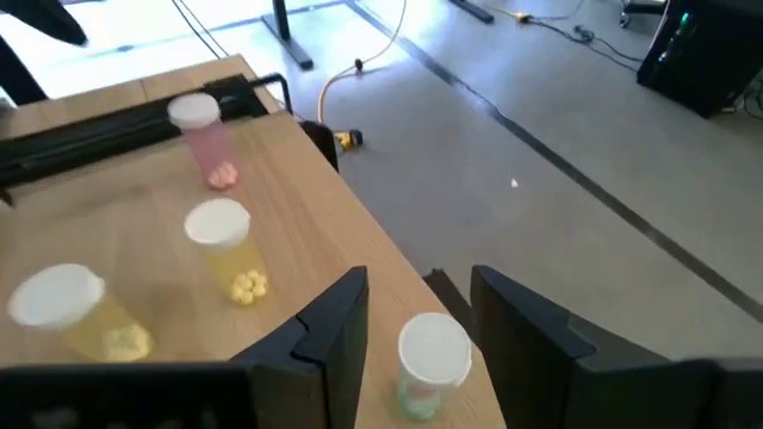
Query: How much more forward travel do the fingers need to be level with the white cap at column 60, row 293?
Result: Around 3.0 centimeters.
Query: what depth is the pink bottle at column 192, row 109 at
Result: Around 22.4 centimeters.
Query: How far is the white cap at column 60, row 293 laterally from where the fingertips are?
Result: 13.6 centimeters to the left.
Query: gripper has to go left to reach the pink bottle at column 192, row 109?
Result: Yes.
Query: How far above or below the gripper's pointing line is the white cap at column 60, row 293 in the wrist camera image?
Result: 2.4 centimeters down.
